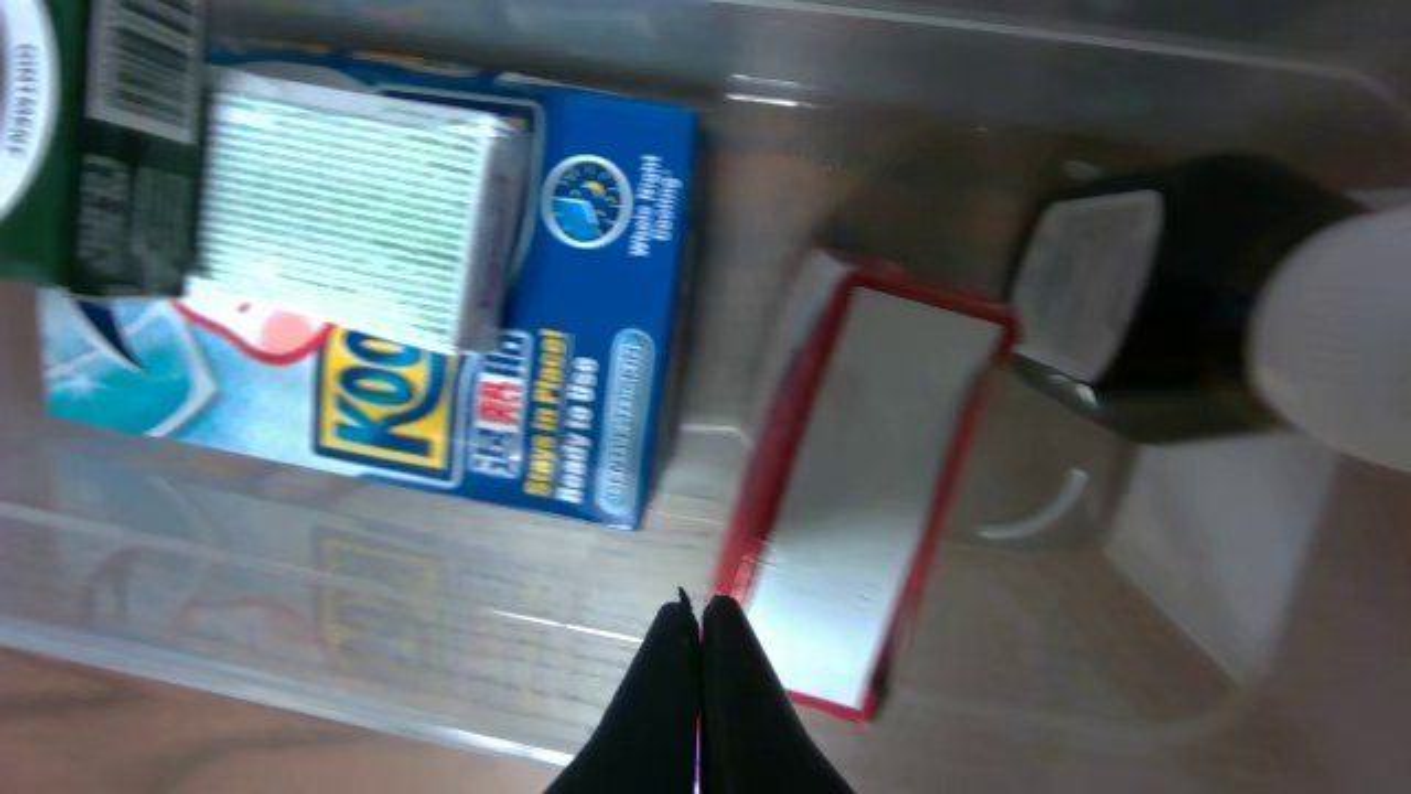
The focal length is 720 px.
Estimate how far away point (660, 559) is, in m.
0.214
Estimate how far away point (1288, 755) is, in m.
0.200
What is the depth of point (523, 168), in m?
0.159
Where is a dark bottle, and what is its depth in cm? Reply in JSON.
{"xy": [1158, 245], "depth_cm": 12.3}
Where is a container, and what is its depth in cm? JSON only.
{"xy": [1158, 638], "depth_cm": 19.9}
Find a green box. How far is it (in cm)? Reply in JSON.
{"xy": [104, 56], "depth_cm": 12.5}
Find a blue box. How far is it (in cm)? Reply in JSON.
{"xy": [516, 426], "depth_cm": 17.7}
